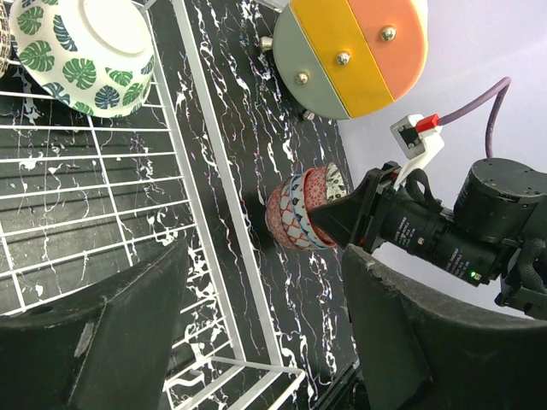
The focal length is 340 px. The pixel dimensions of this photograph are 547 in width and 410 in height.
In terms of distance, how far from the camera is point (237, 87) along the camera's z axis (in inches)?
20.86

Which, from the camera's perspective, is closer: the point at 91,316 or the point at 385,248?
the point at 91,316

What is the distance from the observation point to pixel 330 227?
1.354 ft

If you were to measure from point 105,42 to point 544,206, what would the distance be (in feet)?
1.22

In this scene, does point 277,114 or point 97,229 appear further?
point 277,114

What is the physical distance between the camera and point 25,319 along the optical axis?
0.207 ft

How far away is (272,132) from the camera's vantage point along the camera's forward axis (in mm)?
579

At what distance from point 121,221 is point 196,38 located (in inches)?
11.67

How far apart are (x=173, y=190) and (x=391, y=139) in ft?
1.84

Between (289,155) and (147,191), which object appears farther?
(289,155)

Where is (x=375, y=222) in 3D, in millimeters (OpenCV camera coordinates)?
(115, 16, 355)

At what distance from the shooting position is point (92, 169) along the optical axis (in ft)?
1.09

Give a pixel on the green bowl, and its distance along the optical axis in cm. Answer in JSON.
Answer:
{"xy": [81, 51], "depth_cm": 25.4}

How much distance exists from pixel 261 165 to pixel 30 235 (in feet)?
1.09

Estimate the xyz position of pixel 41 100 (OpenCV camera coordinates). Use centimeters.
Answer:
(-20.9, -9.9, 30.6)

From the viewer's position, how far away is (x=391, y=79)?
1.771ft

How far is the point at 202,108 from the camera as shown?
12.86 inches

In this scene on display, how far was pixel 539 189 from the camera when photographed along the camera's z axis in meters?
0.26
